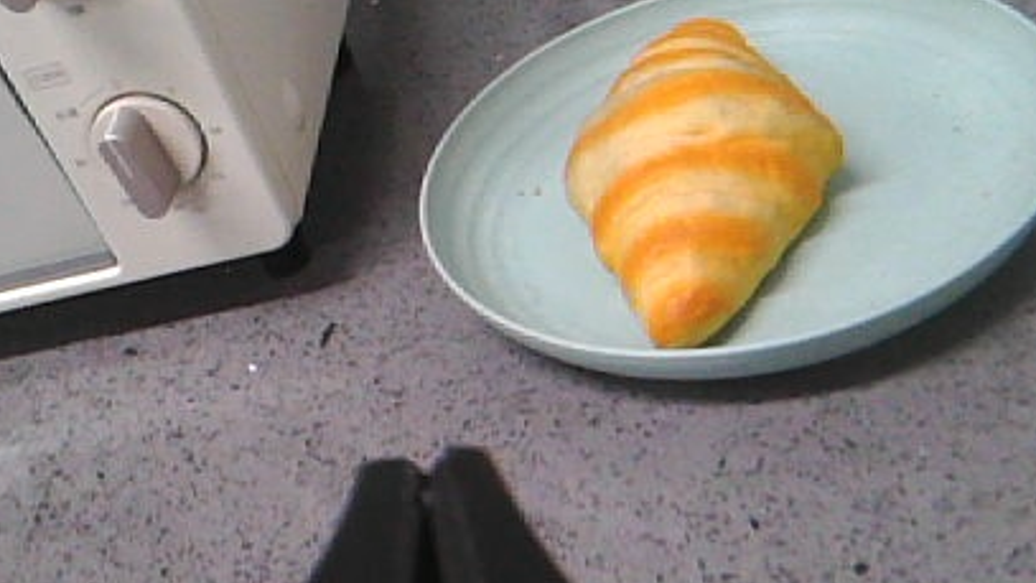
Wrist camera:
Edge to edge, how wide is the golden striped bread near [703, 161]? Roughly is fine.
About 0.08 metres
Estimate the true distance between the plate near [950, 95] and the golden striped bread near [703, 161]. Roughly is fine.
About 0.10 metres
